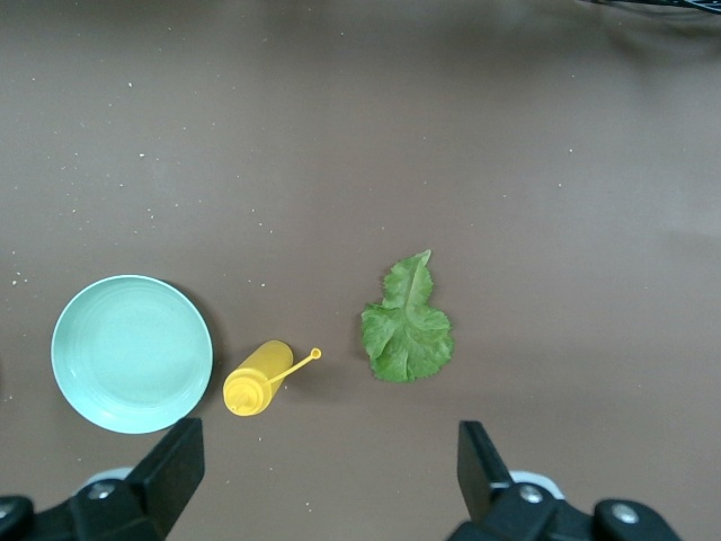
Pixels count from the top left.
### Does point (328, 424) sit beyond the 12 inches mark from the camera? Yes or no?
yes

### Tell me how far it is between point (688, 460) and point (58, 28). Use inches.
38.0 inches

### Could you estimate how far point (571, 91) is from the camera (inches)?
21.1 inches

